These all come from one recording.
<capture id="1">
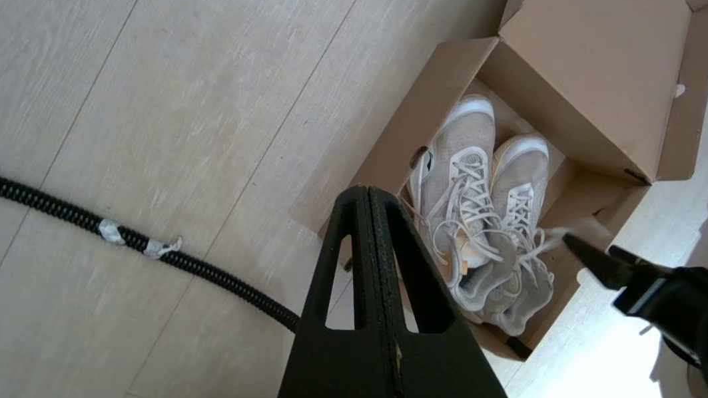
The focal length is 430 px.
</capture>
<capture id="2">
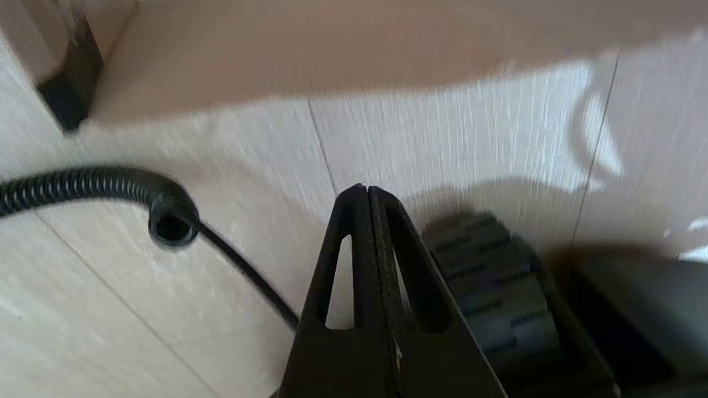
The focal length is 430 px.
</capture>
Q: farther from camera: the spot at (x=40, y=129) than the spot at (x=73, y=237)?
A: no
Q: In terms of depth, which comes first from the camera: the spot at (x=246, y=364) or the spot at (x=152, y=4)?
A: the spot at (x=152, y=4)
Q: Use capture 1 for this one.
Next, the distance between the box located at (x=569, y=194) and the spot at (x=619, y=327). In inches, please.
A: 14.3 in
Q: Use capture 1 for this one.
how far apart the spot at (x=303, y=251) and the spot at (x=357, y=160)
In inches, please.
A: 5.8 in
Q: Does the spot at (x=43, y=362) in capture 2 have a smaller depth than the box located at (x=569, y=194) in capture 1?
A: yes
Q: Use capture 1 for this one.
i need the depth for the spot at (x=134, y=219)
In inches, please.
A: 20.5 in
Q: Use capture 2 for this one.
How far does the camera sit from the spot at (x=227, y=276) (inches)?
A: 15.3 in
